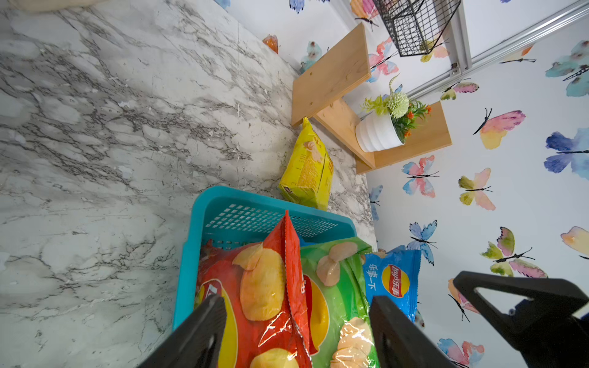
**Check the distance from my fingertips to the teal basket near (187, 254).**
4.7 inches

**The green bag near (337, 287) — depth?**
8.8 inches

**Give the lateral move that would center the gripper on the green bag near (337, 287).**
1.7 inches right

